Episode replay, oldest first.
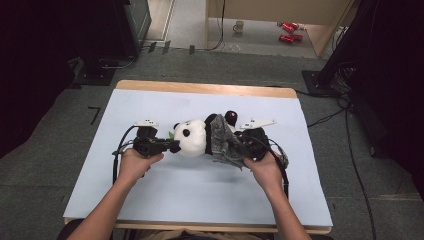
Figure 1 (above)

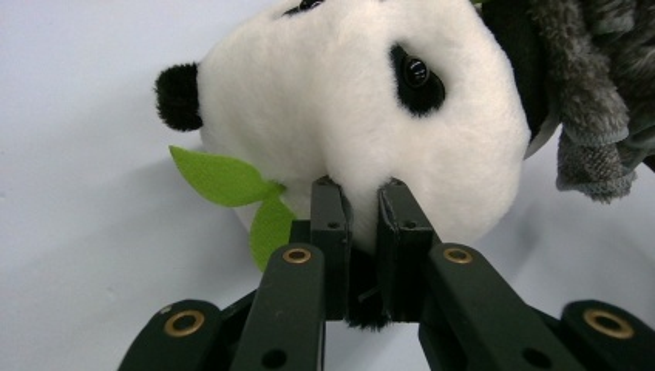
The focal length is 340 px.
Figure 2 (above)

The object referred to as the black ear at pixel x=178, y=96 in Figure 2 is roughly 2.6 centimeters long.
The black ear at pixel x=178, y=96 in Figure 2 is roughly 1.5 centimeters across.
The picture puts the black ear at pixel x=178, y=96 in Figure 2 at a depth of 12.4 centimeters.
